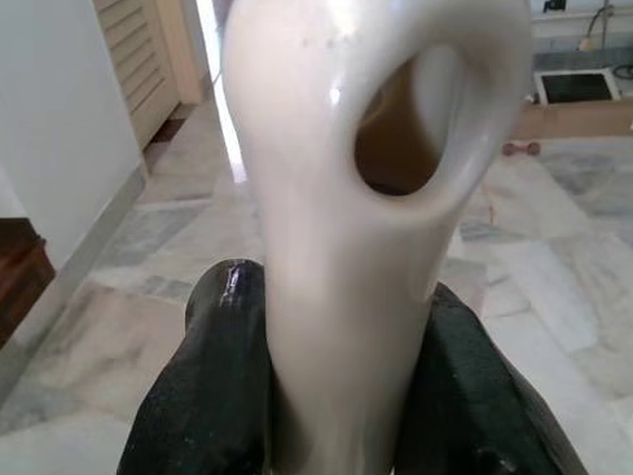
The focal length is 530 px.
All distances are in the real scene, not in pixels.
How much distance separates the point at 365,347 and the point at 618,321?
3.701 ft

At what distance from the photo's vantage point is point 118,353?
1050 mm

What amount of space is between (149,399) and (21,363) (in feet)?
3.743

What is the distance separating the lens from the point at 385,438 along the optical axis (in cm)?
7.5

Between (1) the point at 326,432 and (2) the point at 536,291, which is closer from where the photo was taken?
(1) the point at 326,432

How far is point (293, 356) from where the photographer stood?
65 millimetres

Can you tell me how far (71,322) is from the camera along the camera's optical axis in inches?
44.68

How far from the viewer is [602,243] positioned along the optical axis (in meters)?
1.213

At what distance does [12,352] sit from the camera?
0.995 metres

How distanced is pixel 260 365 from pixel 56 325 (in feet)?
4.024

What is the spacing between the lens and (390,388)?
2.68 inches

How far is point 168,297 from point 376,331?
1.181 meters

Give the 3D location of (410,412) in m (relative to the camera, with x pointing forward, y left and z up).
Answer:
(0.074, -0.013, -0.025)

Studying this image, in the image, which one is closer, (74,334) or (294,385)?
(294,385)

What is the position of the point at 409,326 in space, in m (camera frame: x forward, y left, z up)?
(0.063, -0.011, -0.011)

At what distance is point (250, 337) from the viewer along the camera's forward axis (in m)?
0.065
